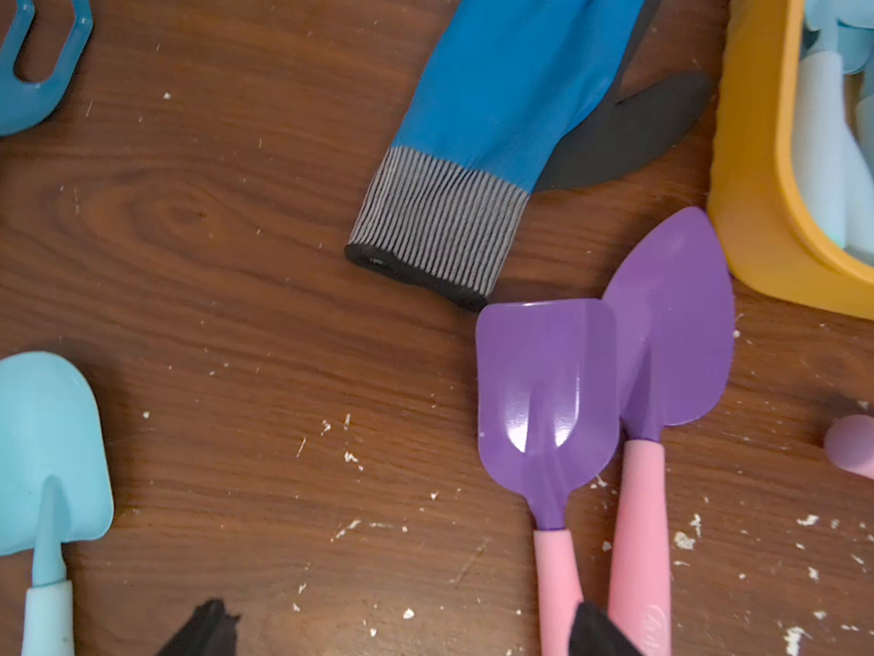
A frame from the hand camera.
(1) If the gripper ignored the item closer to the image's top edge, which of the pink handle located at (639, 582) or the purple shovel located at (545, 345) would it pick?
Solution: the pink handle
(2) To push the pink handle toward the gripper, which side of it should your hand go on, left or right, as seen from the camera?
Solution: right
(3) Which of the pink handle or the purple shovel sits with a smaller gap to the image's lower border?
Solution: the pink handle
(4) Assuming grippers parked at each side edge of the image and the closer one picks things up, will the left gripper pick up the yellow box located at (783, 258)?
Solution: no
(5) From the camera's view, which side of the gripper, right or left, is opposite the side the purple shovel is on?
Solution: left
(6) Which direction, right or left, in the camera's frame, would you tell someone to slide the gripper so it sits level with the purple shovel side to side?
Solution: right
